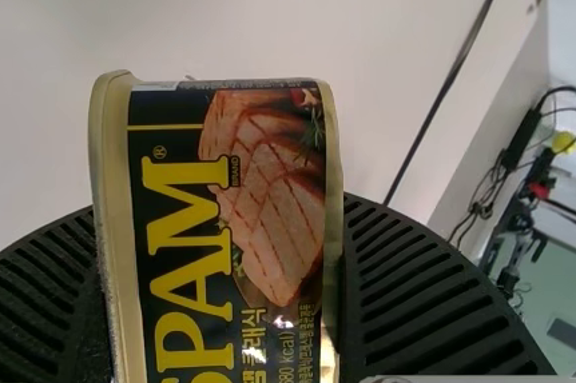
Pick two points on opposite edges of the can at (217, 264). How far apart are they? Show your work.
Real size ≈ 4.7 cm
Edge pixels: (103, 276), (341, 252)
Apparent size = √((341 − 103)² + (276 − 252)²) = 239 px
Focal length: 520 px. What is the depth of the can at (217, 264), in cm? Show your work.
Distance from the camera = focal length × real size / apparent size = 520 × 4.7 / 239 = 10.2 cm
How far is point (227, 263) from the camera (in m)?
0.104
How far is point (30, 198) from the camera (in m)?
0.228
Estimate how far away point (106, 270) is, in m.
0.100
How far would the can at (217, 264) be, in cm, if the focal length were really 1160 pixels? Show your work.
Distance from the camera = focal length × real size / apparent size = 1160 × 4.7 / 239 = 22.8 cm
